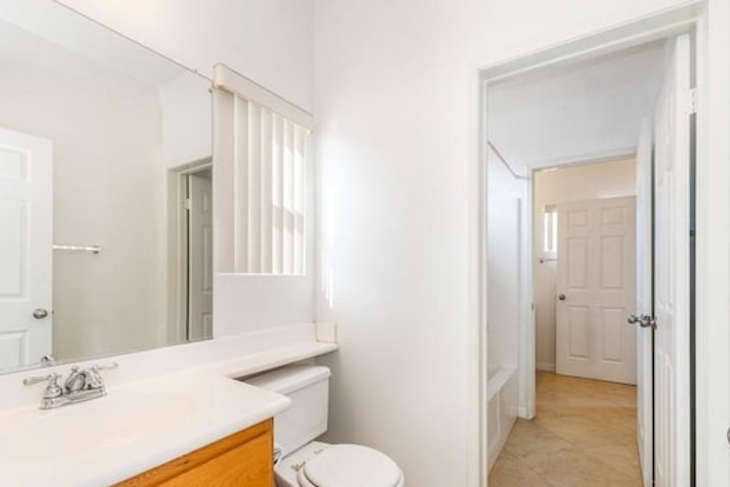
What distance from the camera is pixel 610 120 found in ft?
9.08

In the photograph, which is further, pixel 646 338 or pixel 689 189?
pixel 646 338

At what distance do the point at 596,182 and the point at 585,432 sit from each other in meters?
2.70

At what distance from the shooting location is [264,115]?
1783 millimetres

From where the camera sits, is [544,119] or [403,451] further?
[544,119]

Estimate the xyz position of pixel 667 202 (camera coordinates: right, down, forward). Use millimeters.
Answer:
(1178, -158, 1507)

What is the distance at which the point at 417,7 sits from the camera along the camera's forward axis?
1767 millimetres

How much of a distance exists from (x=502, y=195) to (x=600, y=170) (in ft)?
6.38

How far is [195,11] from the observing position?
4.99 ft

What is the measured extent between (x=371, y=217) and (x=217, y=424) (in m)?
1.19

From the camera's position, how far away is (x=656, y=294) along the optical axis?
1.77 m

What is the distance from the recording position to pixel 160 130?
141 centimetres

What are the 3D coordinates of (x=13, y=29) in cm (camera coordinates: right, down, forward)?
(-102, -62, 107)

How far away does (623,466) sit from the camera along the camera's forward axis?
2.16m

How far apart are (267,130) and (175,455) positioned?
4.71 ft

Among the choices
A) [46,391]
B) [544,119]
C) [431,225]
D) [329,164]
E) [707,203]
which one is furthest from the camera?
[544,119]

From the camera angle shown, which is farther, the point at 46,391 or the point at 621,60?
the point at 621,60

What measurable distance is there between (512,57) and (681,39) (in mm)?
532

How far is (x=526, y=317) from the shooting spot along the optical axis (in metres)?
3.03

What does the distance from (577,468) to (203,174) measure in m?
2.55

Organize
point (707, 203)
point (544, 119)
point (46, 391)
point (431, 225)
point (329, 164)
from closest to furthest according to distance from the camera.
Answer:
1. point (46, 391)
2. point (707, 203)
3. point (431, 225)
4. point (329, 164)
5. point (544, 119)

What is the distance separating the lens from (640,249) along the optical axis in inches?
84.5

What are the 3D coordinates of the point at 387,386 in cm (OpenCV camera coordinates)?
(10, 69, 176)
